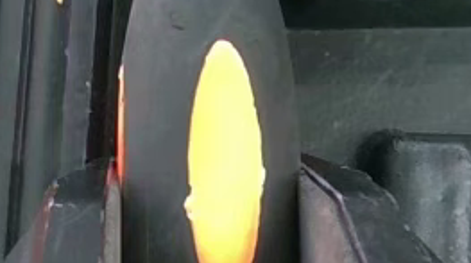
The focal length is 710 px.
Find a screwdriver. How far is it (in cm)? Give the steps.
Location: (205, 133)
Edges: (122, 66), (289, 66)
Span in the image = 289 - 122 = 167 px
Physical span ≈ 2.0 cm
Distance from the camera = focal length * physical span / span in the image = 710 * 2.0 / 167 = 8.5 cm
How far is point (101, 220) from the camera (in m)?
0.074
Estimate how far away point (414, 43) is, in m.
0.112
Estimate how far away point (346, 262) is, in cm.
6.9
